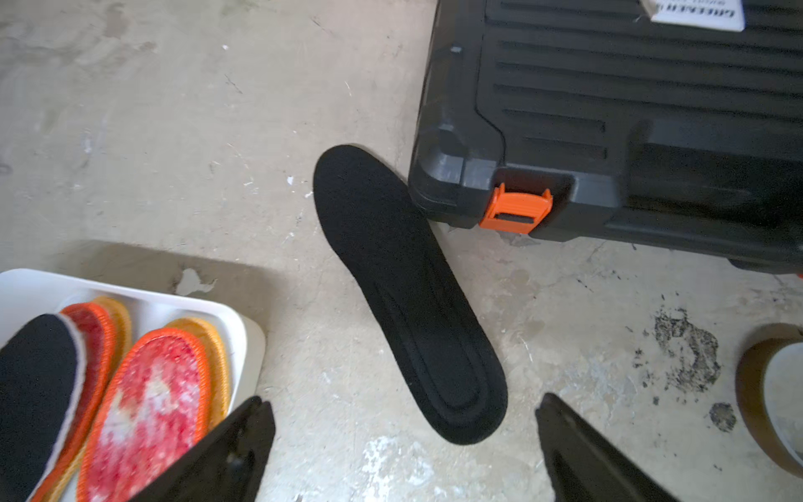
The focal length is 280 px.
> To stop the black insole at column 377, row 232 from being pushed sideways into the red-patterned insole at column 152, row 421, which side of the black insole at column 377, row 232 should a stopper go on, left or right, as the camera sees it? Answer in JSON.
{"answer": "left"}
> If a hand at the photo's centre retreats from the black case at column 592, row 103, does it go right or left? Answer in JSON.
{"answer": "left"}
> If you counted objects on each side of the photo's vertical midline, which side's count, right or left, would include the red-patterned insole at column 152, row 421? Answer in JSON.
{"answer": "left"}
